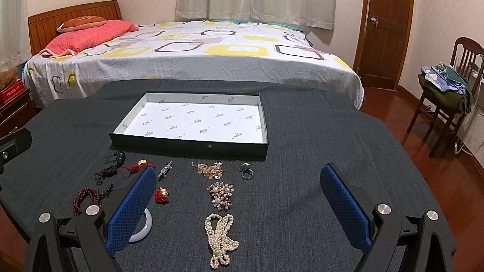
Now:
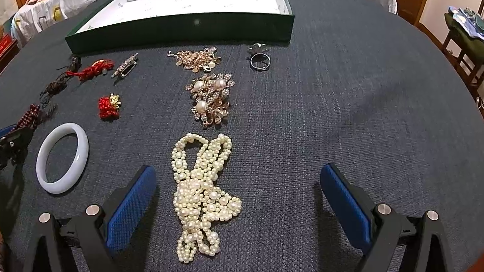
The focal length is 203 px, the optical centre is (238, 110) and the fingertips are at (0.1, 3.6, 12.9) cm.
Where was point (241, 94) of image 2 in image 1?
[237, 193]
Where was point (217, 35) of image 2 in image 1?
[222, 154]
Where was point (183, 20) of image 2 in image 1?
[201, 144]
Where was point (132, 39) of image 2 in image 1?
[163, 148]
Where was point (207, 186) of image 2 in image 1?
[223, 236]
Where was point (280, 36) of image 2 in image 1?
[260, 155]
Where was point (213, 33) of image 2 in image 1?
[219, 152]
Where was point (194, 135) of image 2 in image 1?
[215, 214]
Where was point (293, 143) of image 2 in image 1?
[262, 218]
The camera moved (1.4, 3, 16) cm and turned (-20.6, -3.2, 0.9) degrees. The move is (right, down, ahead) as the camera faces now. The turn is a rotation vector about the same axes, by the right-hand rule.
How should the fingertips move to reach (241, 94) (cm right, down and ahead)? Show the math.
In image 1: (237, 193)
Lens distortion: too large to triangulate
Depth ≈ 16.9 cm
Right of the camera = (x − centre x) × depth ÷ focal length = (241 − 238) × 16.9 ÷ 203 = 0.2 cm
Down from the camera = (y − centre y) × depth ÷ focal length = (94 − 110) × 16.9 ÷ 203 = -1.3 cm
Offset = (right, down, depth) − fingertips = (0.2, -1.3, 16.9) − (0.1, 3.6, 12.9) = (0.1, -4.9, 4.0) cm
Would closing now pinch that exact spot? no
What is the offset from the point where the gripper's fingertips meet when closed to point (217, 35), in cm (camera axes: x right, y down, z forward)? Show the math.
In image 1: (222, 154)
Lens distortion: too large to triangulate
Depth ≈ 21.9 cm
Right of the camera ≈ -2.3 cm
Down from the camera ≈ -8.6 cm
Offset = (right, down, depth) − fingertips = (-2.3, -8.6, 21.9) − (0.1, 3.6, 12.9) = (-2.4, -12.2, 9.0) cm
Would closing now pinch that exact spot? no
